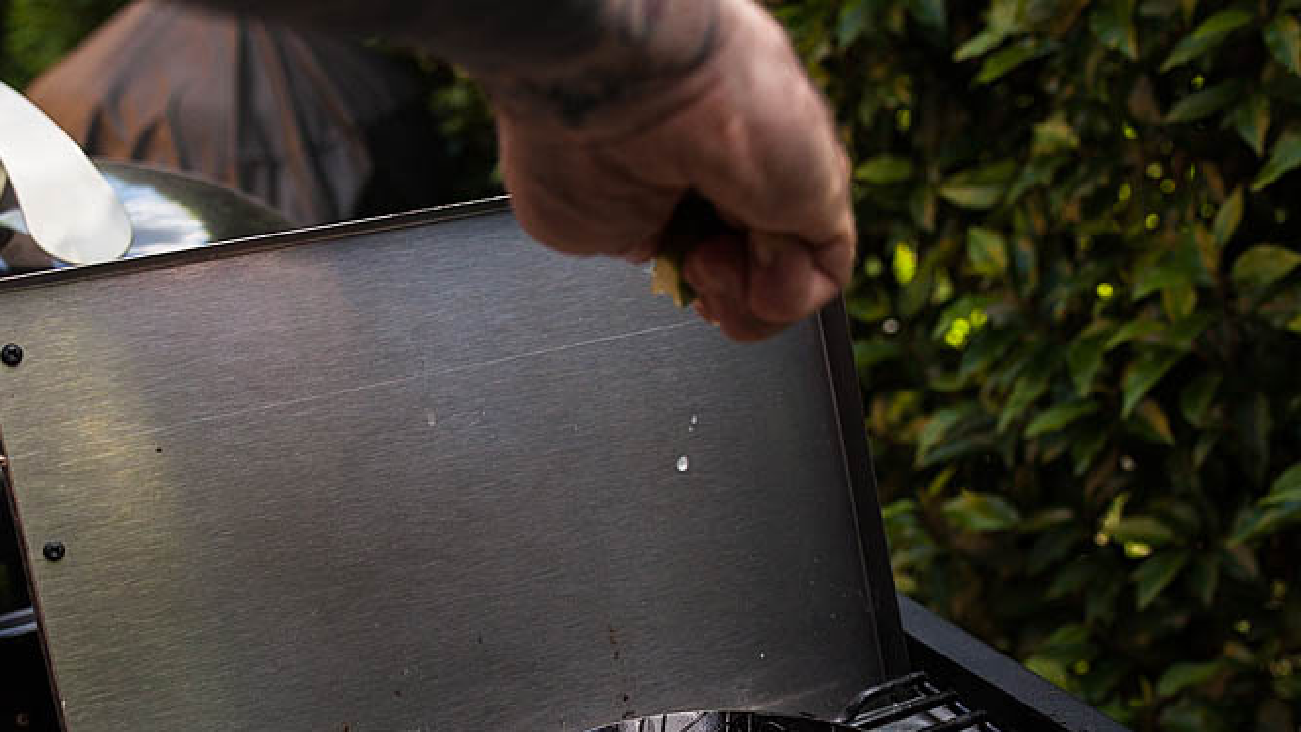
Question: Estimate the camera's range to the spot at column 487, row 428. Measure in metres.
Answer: Close to 1.029 m.

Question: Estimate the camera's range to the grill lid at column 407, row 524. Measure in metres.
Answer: Close to 1.014 m.

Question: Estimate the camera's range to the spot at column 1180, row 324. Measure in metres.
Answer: Close to 1.204 m.

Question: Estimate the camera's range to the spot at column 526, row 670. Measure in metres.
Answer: Close to 1.039 m.

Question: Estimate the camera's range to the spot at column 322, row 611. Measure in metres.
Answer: Close to 0.998 m.

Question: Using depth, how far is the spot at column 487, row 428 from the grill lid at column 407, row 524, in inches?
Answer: About 2.4 in apart.

